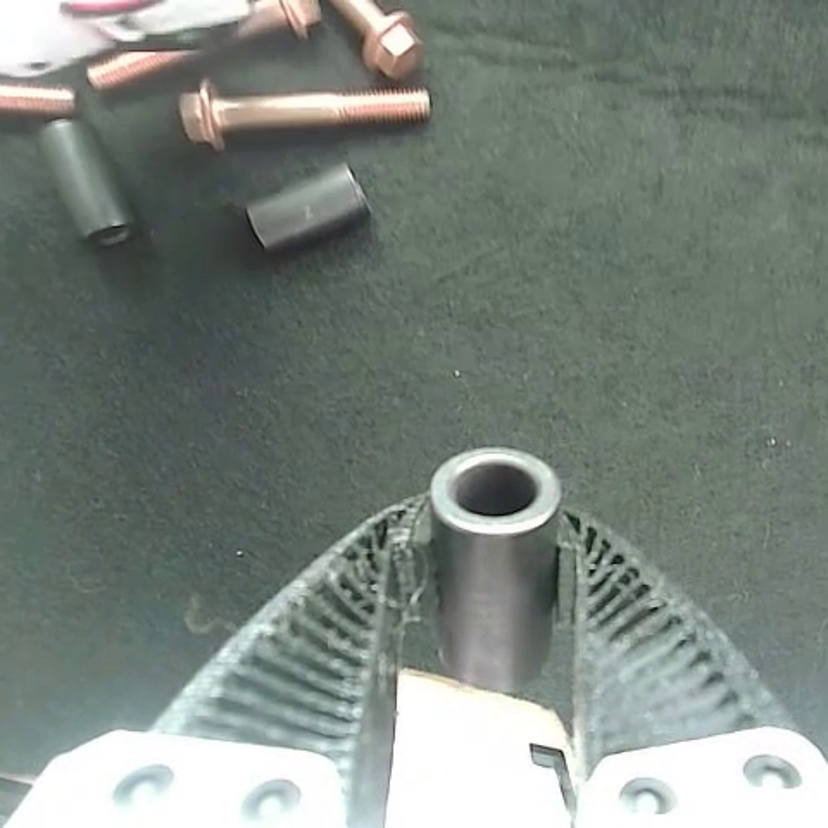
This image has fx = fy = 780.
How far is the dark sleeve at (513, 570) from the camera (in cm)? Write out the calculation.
Physical size ≈ 2.0 cm
Edge pixels: (432, 570), (558, 570)
Apparent size = 558 - 432 = 126 px
Depth = focal length × physical size / apparent size = 780 × 2.0 / 126 = 12.4 cm
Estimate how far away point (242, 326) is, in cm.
25.7
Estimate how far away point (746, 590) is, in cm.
26.6
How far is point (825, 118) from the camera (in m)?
0.269
